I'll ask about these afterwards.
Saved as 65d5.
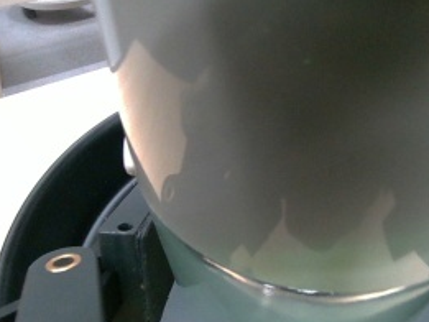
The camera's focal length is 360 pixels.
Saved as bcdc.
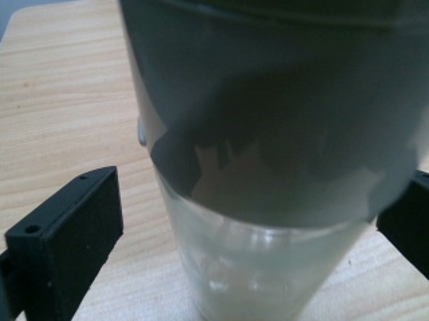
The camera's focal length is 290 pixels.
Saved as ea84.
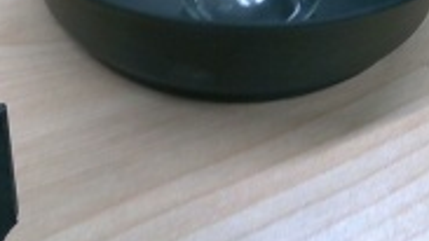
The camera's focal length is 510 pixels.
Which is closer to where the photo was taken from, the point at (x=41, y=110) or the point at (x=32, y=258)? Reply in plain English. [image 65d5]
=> Of the point at (x=41, y=110) and the point at (x=32, y=258), the camera is closer to the point at (x=32, y=258).
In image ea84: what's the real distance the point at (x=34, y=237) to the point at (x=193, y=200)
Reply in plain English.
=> The distance of the point at (x=34, y=237) from the point at (x=193, y=200) is about 0.05 metres.
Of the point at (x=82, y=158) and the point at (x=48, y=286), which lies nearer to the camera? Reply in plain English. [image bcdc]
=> Between the point at (x=82, y=158) and the point at (x=48, y=286), the one more in the foreground is the point at (x=48, y=286).
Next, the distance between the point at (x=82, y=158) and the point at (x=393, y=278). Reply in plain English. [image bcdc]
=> The actual distance between the point at (x=82, y=158) and the point at (x=393, y=278) is close to 0.21 metres.
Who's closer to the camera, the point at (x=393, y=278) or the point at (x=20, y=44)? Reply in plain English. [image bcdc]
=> When the point at (x=393, y=278) and the point at (x=20, y=44) are compared by distance to the camera, the closer is the point at (x=393, y=278).
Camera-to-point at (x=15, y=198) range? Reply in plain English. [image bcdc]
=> The distance between the lens and the point at (x=15, y=198) is 0.19 metres.
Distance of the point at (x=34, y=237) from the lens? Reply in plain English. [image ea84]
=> The z-distance from the camera to the point at (x=34, y=237) is 0.17 metres.
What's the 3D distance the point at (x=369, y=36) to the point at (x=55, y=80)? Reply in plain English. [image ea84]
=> Taking depth into account, the point at (x=369, y=36) and the point at (x=55, y=80) are 0.12 metres apart.
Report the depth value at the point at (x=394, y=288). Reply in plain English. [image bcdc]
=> Seen from the camera, the point at (x=394, y=288) lies at a depth of 0.15 metres.
